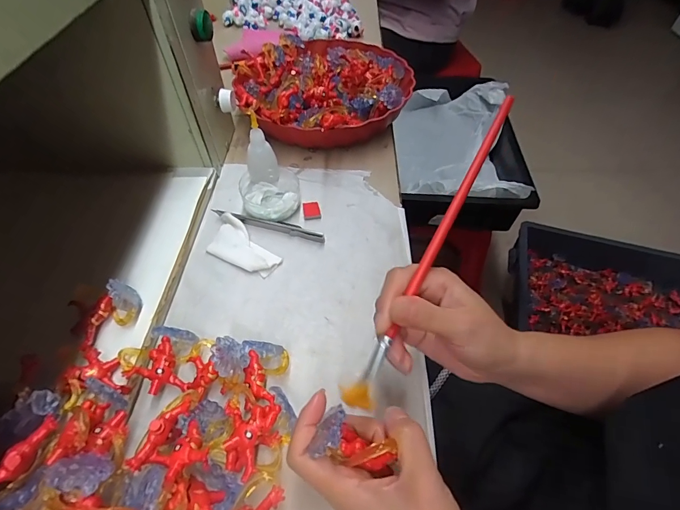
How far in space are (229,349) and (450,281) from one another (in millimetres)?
173

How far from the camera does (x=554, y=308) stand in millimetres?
915

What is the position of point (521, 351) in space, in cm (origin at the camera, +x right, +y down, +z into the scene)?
(12.3, 6.5, 25.1)

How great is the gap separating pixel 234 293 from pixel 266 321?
0.045m

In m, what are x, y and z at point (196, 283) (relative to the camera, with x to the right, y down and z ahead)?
(-0.139, 0.028, 0.358)

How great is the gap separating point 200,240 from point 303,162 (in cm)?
16.6

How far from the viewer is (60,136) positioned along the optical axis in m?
0.392

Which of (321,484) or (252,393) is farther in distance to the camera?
(252,393)

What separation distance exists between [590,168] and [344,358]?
170.3cm

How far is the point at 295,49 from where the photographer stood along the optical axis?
0.558 metres

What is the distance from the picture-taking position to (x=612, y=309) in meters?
0.903

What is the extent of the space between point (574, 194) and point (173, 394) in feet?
5.939

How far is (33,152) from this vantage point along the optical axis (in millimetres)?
397

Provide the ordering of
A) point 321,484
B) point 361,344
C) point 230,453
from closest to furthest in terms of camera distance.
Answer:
point 321,484, point 230,453, point 361,344

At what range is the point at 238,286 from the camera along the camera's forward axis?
35.4 centimetres

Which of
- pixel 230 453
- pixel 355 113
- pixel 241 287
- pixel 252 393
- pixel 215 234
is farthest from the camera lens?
pixel 355 113

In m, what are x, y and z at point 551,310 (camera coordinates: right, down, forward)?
(0.520, 0.138, 0.911)

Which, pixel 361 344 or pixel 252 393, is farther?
pixel 361 344

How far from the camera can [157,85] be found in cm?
36.1

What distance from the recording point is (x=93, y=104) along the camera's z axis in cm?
37.5

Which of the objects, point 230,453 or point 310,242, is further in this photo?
point 310,242

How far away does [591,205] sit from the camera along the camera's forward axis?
5.521 ft

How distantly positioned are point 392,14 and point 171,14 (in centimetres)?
83.2
